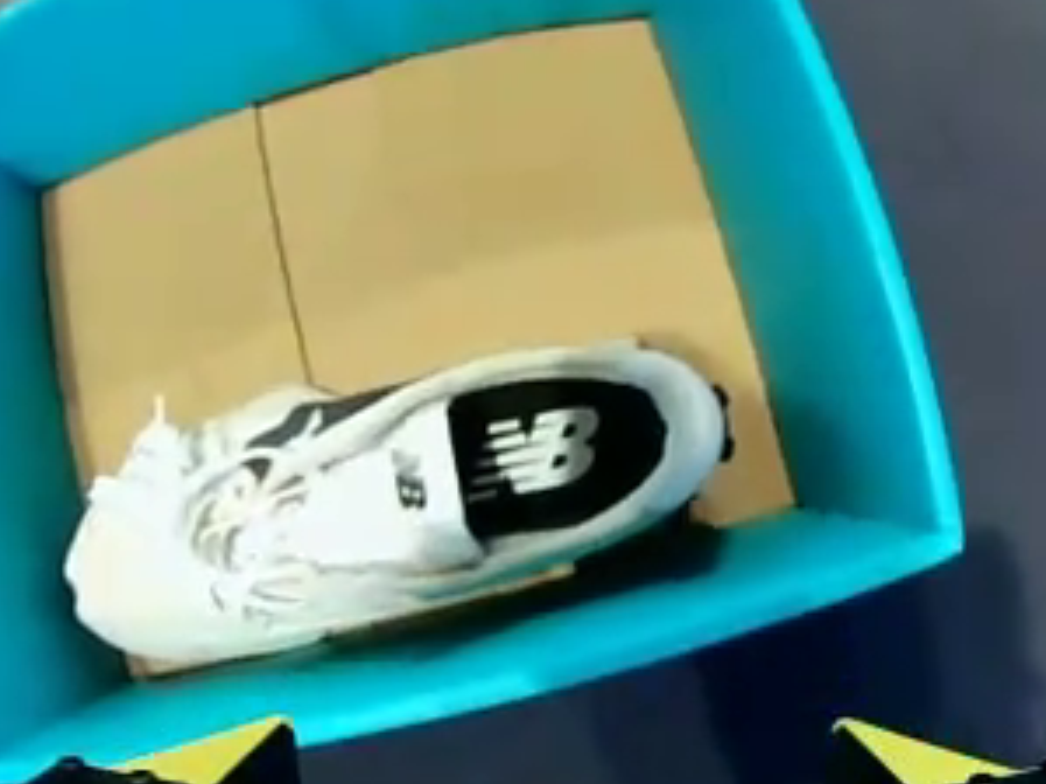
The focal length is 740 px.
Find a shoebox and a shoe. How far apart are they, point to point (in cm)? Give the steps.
Shoebox: at (320, 68), depth ≈ 31.9 cm
Shoe: at (274, 530), depth ≈ 24.2 cm
Gap across the image ≈ 22.4 cm
Depth gap = 31.9 − 24.2 = 7.7 cm
Total distance = √(gap across the image² + depth gap²) = √(22.4² + 7.7²) = 23.7 cm
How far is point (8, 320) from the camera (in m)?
0.29
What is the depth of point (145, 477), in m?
0.25
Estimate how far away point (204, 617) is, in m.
0.26
